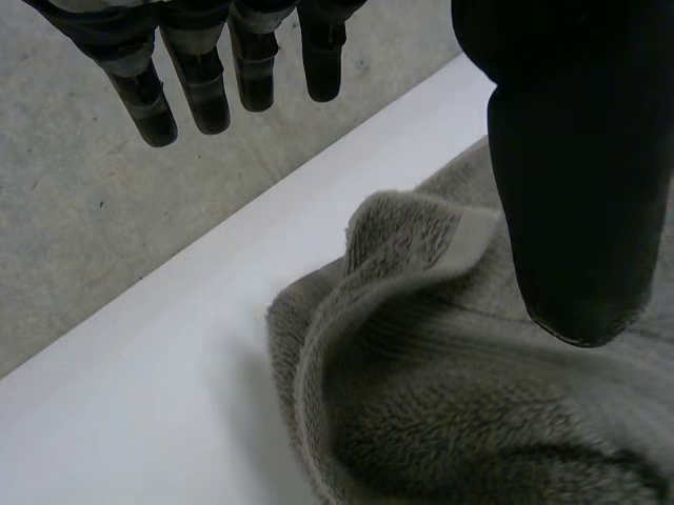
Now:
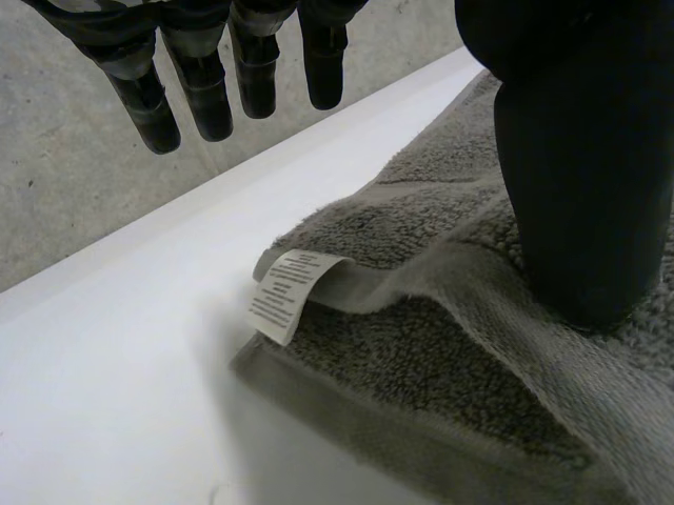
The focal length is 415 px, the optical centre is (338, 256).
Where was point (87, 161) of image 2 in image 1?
[155, 176]
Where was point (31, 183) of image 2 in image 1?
[101, 204]
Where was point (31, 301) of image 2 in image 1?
[125, 325]
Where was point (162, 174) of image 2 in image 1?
[227, 183]
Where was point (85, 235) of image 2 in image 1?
[157, 254]
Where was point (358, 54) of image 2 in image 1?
[403, 44]
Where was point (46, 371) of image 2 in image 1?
[201, 388]
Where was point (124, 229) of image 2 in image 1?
[198, 244]
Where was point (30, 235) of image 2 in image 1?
[103, 259]
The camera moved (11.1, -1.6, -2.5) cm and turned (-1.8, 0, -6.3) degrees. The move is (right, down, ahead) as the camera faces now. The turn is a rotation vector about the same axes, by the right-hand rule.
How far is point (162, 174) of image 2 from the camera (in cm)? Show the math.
Match in image 1: (227, 183)
Lens distortion: small
With the camera's turn undone = (227, 183) rotated by (1.8, 0, 6.3) degrees = (236, 158)
Parallax in x = 236 - 162 = 74 px
Pixels from centre = 236 - 338 = -102 px
Depth = (focal length * move right - pixels from centre * move ahead) / parallax = (415 * 11.1 - (-102) * (-2.5)) / 74 = (4606.5 - 255) / 74 = 4351.5 / 74 = 58.8 cm
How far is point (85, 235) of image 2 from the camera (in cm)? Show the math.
Match in image 1: (157, 254)
Lens distortion: small
With the camera's turn undone = (157, 254) rotated by (1.8, 0, 6.3) degrees = (159, 221)
Parallax in x = 159 - 85 = 74 px
Pixels from centre = 159 - 338 = -179 px
Depth = (focal length * move right - pixels from centre * move ahead) / parallax = (415 * 11.1 - (-179) * (-2.5)) / 74 = (4606.5 - 447.5) / 74 = 4159 / 74 = 56.2 cm
